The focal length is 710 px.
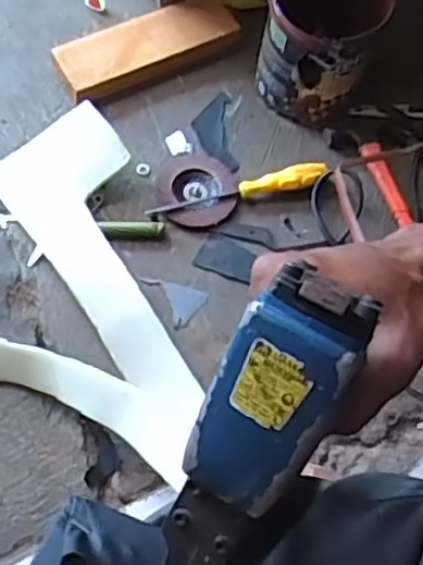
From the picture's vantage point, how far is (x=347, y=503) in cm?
43.0

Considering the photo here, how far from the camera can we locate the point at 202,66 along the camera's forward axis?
0.902 m

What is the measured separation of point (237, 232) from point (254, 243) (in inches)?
0.93

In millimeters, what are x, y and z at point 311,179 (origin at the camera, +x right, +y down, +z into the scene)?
(115, -122, 833)

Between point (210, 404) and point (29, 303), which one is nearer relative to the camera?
point (210, 404)

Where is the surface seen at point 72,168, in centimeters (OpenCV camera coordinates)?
(-15.9, -13.1, 79.4)

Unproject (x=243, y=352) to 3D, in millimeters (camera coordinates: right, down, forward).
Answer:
(11, 26, 270)

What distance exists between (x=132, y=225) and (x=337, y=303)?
0.557 metres

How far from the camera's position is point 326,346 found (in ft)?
0.857

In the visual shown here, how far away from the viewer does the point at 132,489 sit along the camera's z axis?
699 mm

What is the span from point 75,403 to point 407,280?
43.5 centimetres

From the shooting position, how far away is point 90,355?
2.412 ft

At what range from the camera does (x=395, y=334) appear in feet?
1.044

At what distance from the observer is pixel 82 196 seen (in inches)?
31.33

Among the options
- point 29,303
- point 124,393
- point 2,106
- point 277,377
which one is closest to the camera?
point 277,377

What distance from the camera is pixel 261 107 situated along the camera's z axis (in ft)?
2.945

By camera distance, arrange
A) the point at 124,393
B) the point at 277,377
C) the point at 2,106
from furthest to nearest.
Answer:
the point at 2,106 → the point at 124,393 → the point at 277,377

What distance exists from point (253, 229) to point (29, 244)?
256mm

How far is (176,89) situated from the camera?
0.889 metres

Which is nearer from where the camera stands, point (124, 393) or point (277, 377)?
point (277, 377)

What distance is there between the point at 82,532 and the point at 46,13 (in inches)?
30.76

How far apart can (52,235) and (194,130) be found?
9.02 inches

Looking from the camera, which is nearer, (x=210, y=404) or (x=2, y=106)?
(x=210, y=404)
